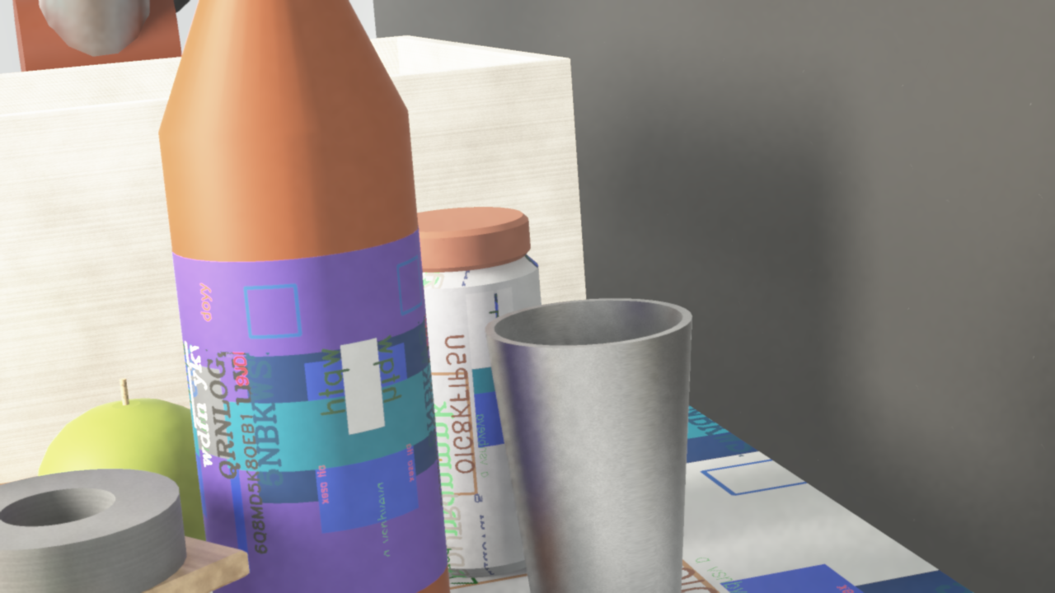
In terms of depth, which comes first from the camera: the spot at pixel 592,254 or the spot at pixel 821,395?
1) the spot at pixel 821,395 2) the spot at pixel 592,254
1) the spot at pixel 821,395
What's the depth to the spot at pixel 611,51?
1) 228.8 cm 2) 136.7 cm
2) 136.7 cm
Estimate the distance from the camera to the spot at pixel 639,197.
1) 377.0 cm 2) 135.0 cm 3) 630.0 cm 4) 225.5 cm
2) 135.0 cm
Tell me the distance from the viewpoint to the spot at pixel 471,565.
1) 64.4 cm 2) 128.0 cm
1) 64.4 cm
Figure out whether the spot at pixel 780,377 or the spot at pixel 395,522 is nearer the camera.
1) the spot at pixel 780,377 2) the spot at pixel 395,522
2) the spot at pixel 395,522
